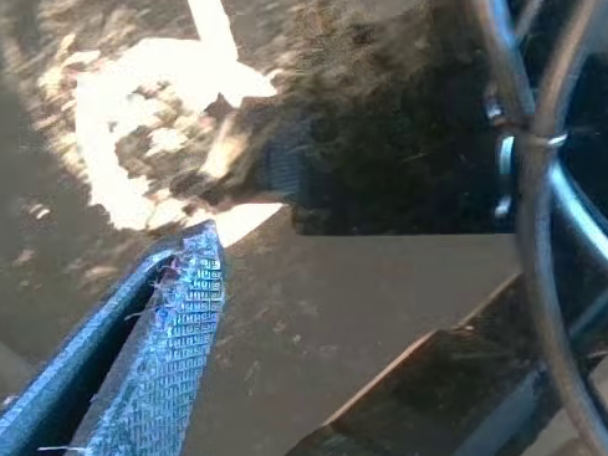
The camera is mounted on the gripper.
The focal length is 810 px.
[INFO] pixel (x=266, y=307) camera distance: 0.156 m
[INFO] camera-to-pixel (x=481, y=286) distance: 0.147 m
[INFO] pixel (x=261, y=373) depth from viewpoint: 0.162 m
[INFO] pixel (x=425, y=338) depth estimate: 0.154 m
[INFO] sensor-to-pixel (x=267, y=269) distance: 0.153 m
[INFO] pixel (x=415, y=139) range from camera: 0.139 m
